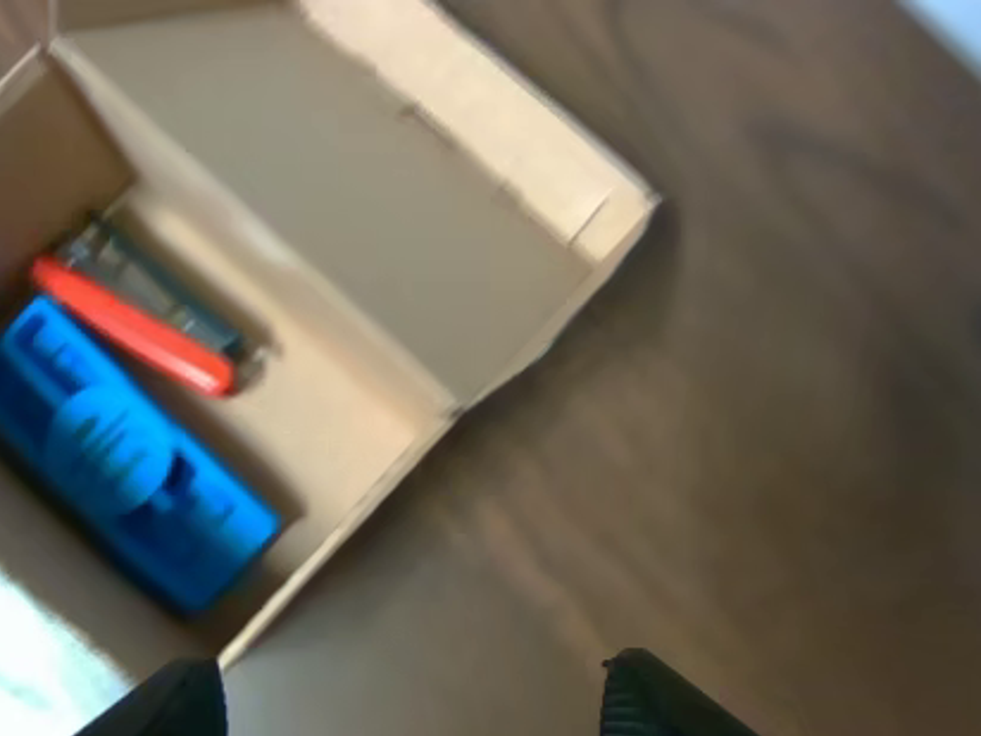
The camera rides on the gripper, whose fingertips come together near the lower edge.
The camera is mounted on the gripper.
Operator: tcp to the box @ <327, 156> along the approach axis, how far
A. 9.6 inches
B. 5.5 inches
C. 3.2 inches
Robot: A
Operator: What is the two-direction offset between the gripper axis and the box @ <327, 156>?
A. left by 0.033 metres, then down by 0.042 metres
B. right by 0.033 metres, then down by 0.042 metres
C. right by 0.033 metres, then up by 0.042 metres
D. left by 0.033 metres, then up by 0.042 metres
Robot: D
